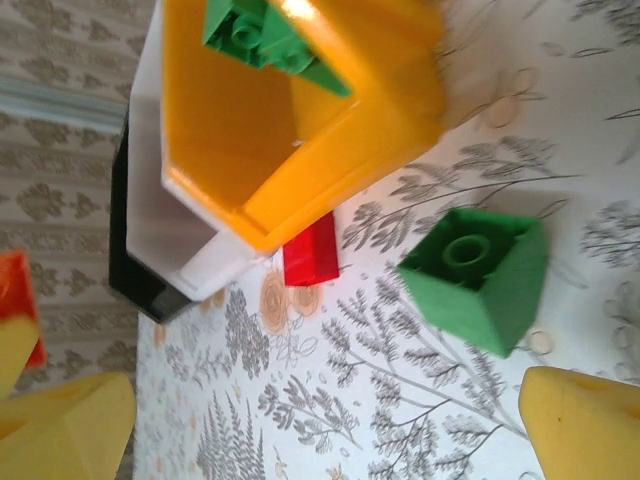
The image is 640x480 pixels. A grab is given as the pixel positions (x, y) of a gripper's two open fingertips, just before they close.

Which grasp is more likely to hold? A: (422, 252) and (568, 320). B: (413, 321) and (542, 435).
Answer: A

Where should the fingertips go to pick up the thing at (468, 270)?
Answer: [[421, 335], [581, 210]]

